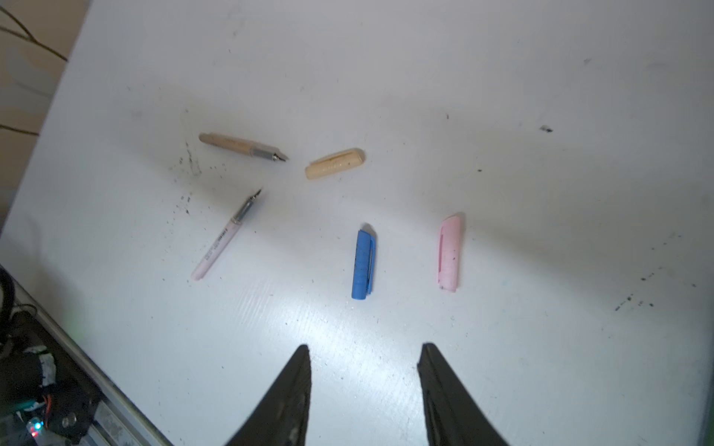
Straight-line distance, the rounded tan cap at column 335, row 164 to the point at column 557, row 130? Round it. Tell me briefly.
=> Roughly 19 centimetres.
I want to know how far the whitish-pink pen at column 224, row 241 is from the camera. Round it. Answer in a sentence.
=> I'd estimate 27 centimetres.
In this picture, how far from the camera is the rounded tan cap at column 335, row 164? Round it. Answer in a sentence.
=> That's 24 centimetres.
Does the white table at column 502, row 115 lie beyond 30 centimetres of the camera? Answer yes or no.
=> no
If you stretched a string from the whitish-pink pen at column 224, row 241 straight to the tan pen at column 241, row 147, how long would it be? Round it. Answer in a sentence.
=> It's about 10 centimetres.
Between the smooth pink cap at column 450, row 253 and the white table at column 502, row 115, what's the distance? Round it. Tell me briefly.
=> About 12 centimetres apart.
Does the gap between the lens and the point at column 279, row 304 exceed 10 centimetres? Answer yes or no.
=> yes
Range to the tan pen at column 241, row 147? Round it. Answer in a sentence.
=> It's roughly 28 centimetres from the lens.
